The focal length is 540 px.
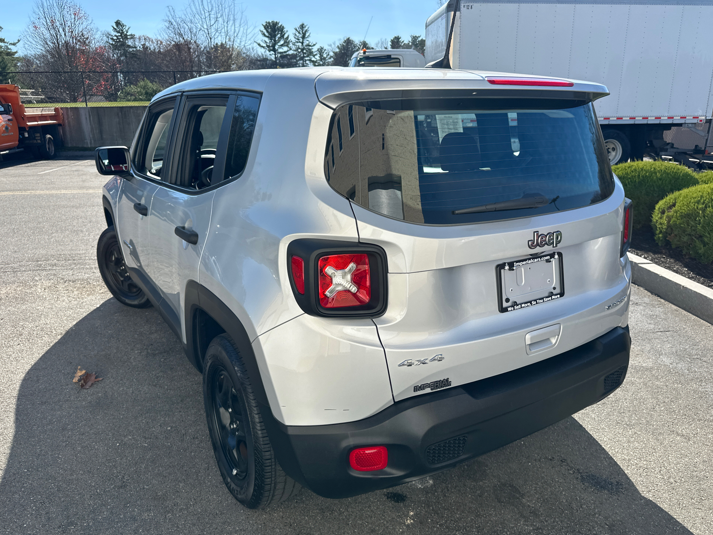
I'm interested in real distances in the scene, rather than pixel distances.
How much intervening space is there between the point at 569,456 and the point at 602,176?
4.78ft

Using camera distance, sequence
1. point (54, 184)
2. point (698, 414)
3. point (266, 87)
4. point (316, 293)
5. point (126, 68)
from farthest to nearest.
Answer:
point (126, 68)
point (54, 184)
point (698, 414)
point (266, 87)
point (316, 293)

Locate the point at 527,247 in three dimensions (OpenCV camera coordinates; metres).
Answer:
(0.65, -0.08, 2.05)

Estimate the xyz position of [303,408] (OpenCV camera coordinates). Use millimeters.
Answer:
(-189, 501, 1916)

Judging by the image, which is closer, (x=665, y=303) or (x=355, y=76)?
(x=355, y=76)

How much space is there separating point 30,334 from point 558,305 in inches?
164

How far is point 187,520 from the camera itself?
2.42 meters

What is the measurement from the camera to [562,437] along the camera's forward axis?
2986mm

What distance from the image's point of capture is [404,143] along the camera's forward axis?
1.91m

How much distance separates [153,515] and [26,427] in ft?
4.03

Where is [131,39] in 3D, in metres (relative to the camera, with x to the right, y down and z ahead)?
(-22.14, -22.48, 53.57)

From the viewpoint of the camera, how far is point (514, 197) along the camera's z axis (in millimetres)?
2084

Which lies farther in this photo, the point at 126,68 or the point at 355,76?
the point at 126,68

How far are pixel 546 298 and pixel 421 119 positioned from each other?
2.90ft

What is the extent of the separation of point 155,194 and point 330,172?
1710 millimetres

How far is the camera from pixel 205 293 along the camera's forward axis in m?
2.44

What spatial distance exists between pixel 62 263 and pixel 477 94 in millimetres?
5819

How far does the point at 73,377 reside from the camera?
3.72 meters

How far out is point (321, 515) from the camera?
2.44 meters

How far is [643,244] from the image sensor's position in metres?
6.22

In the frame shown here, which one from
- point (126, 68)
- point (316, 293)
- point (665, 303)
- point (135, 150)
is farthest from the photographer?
point (126, 68)

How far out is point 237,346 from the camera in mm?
2182

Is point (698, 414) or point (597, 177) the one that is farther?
point (698, 414)
